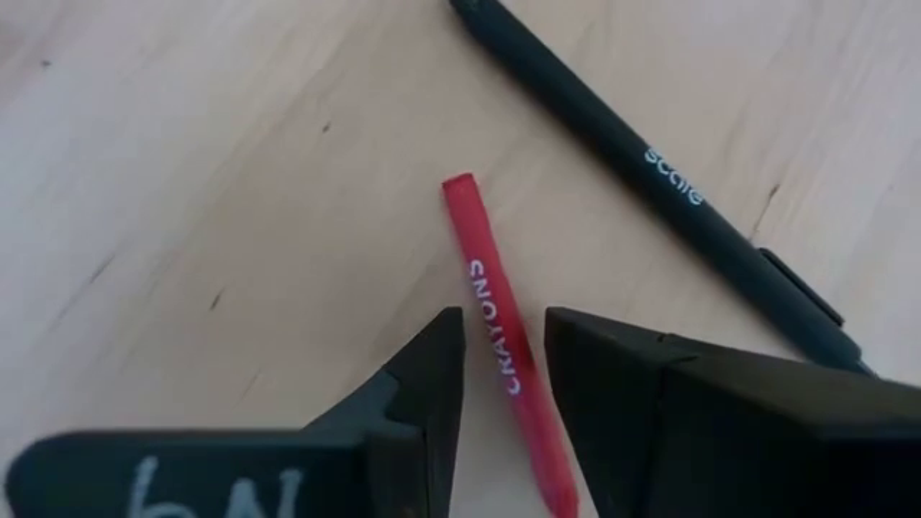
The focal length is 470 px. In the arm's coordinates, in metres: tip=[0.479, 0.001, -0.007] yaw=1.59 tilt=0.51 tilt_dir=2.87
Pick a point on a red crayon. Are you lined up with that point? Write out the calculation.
Red crayon: pixel (501, 334)
Spot straight below the gripper: (503, 335)
Error right in the image ≈ -0.001 m
Error up in the image ≈ 0.000 m
Image right, in the arm's axes = (cos(yaw), sin(yaw)) = (cos(1.59), sin(1.59)) = (-0.019, 1.000)
Image up, in the arm's axes = (-sin(yaw), cos(yaw)) = (-1.000, -0.019)
Move = error right * image right + error up * image up = -0.001 * (-0.019, 1.000) + 0.000 * (-1.000, -0.019) = (0.000, -0.001) m
New position = tip + move = (0.479, 0.001) + (0.000, -0.001) = (0.479, 0.000) m
Distance to move = sqrt(0.000^2 + (-0.001)^2) = 0.001 m
Lined up (within 0.02 m)? 0.001 < 0.02, so yes
